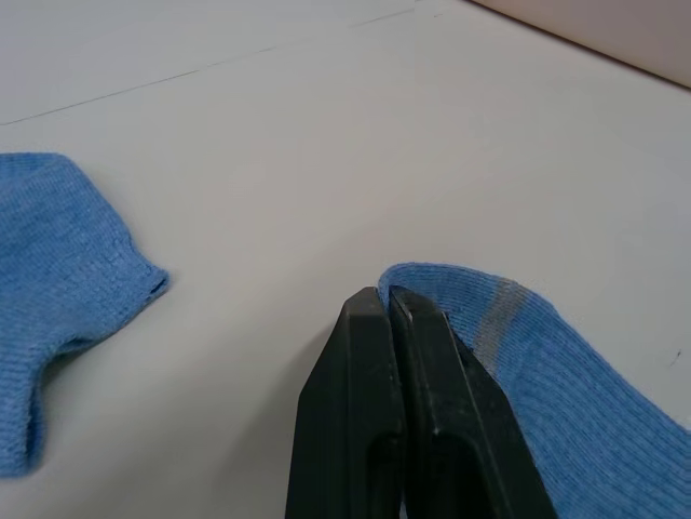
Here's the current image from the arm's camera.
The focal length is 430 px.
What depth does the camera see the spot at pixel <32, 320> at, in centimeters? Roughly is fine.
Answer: 10 cm
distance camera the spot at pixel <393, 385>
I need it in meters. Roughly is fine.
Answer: 0.06 m
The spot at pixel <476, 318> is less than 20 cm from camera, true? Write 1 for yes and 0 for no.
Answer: 1
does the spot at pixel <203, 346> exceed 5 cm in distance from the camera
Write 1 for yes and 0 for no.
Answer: 1
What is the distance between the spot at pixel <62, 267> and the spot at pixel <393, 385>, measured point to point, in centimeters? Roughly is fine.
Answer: 10 cm
